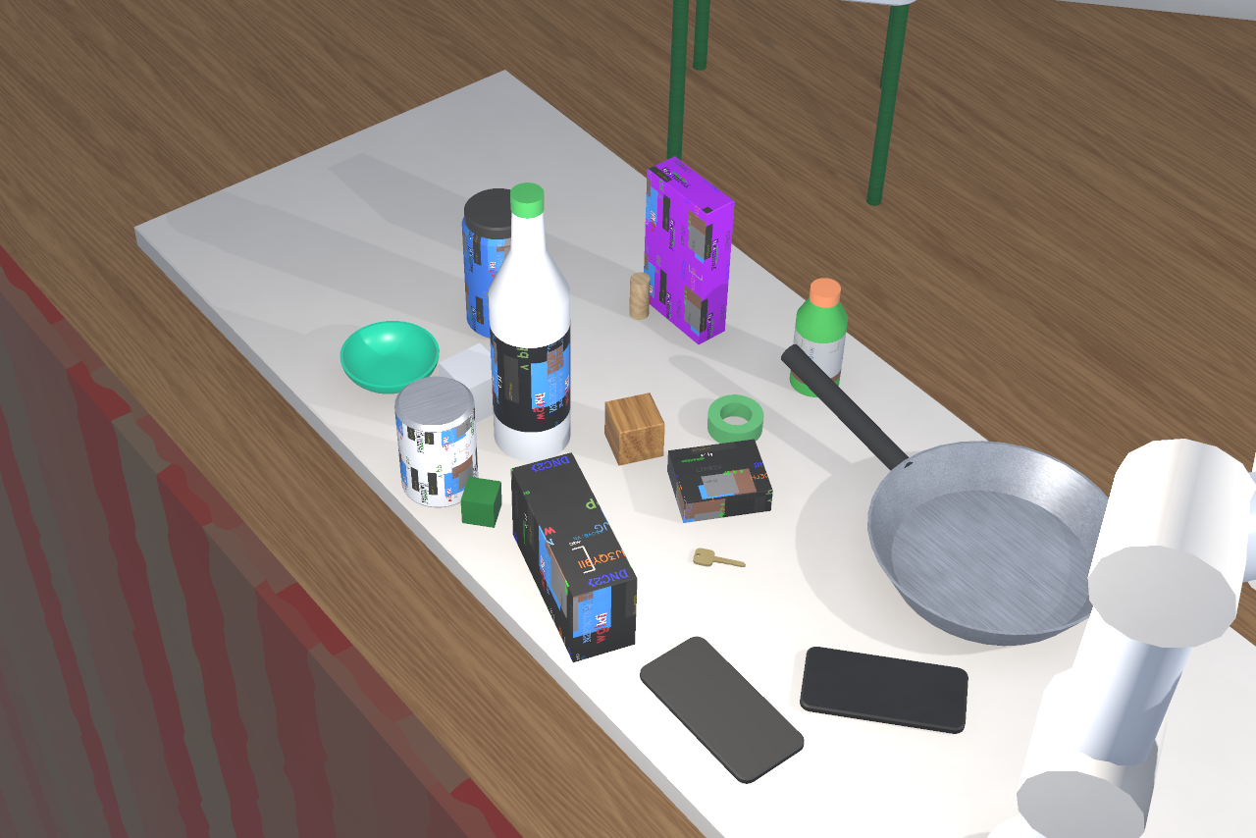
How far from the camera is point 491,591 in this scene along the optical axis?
1744mm

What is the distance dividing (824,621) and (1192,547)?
1.960ft

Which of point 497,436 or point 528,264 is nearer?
point 528,264

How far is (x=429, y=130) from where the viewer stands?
2251 millimetres

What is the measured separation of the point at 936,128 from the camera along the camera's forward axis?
372.8 centimetres

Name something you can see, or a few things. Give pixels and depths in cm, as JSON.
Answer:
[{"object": "cylinder", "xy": [639, 295], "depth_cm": 199.2}, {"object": "phone", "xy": [722, 709], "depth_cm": 164.2}]

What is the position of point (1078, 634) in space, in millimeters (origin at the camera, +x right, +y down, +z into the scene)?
(408, 195, 1721)

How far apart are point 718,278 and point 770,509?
0.265m

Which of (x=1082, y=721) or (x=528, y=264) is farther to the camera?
(x=528, y=264)

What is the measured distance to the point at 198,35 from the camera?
3.908 meters

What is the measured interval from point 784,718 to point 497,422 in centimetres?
42.5

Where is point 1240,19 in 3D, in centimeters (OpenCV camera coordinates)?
(130.0, -84.9, 403.1)

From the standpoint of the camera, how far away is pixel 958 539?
179.6 cm

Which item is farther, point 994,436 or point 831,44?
point 831,44

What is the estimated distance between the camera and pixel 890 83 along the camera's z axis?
3.357 m

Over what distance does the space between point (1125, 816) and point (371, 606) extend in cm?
165.8

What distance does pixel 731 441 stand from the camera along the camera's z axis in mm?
1878

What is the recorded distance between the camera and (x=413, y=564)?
2.893 metres
